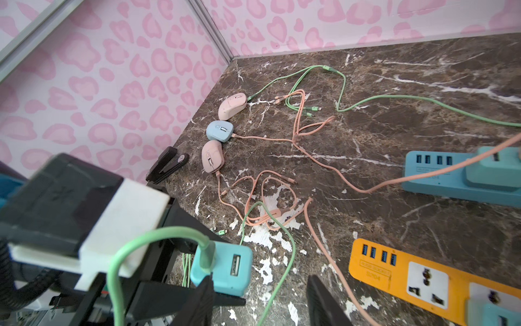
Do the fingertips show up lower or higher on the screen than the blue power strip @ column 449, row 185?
lower
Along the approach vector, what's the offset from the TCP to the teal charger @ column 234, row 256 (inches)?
about 1 in
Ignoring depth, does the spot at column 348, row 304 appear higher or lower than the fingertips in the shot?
lower
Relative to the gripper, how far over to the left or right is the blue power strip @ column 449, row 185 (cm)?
right 24 cm
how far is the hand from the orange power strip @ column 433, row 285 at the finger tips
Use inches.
about 9 in
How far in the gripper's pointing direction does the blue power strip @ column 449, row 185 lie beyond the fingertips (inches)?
about 5 in
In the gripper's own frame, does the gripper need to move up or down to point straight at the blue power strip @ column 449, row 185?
down
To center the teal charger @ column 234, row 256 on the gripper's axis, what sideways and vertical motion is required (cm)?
left 2 cm, down 2 cm
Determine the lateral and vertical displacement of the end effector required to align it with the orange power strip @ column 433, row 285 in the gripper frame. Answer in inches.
right 8 in, down 5 in
